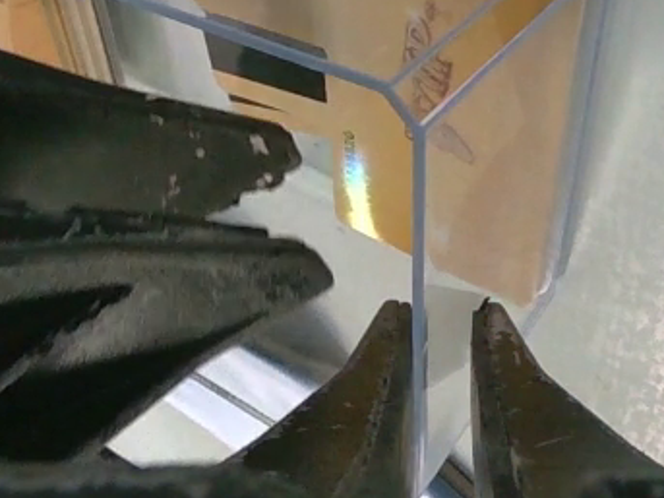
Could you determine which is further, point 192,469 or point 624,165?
point 624,165

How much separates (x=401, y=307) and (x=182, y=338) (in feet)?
0.135

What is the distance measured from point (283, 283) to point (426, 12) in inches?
2.28

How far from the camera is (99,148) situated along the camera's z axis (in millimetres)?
171

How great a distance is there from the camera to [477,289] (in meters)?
0.201

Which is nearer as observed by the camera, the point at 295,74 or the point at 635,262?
the point at 635,262

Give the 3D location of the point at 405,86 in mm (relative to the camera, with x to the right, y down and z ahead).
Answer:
(15, -33, 169)

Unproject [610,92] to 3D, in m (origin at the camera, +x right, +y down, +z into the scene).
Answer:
(0.052, -0.029, 0.148)

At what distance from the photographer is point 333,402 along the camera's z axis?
0.098 metres

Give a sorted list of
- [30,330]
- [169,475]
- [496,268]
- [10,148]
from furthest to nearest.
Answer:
1. [496,268]
2. [10,148]
3. [30,330]
4. [169,475]

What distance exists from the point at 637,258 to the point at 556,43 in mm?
51

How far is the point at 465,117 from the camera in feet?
0.540

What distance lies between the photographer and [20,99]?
0.161m

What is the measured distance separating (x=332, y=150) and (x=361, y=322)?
2.69 inches

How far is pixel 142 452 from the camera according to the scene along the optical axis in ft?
1.572

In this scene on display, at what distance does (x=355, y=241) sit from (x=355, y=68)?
6.3cm

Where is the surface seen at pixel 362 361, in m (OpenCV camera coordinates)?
(0.005, 0.015, 0.113)

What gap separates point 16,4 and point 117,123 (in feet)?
0.285

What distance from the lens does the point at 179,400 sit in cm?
34.9

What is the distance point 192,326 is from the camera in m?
0.153

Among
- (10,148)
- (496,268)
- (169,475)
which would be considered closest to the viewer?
(169,475)

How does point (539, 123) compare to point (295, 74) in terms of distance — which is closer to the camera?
point (539, 123)

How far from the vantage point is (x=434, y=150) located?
0.177 m
